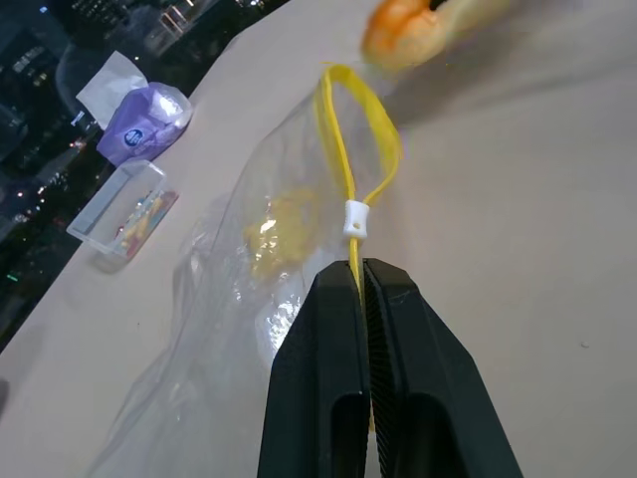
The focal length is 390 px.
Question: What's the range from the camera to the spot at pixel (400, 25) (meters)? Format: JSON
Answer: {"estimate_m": 0.191}

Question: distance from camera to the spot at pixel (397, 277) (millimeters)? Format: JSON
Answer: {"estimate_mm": 83}

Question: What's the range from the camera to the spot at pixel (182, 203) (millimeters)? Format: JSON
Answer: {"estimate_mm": 395}

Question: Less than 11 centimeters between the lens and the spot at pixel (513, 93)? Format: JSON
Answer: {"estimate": false}

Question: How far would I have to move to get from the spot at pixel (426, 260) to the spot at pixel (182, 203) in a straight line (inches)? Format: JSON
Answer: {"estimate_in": 11.7}

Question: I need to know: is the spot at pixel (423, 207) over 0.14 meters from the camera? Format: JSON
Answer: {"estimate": true}

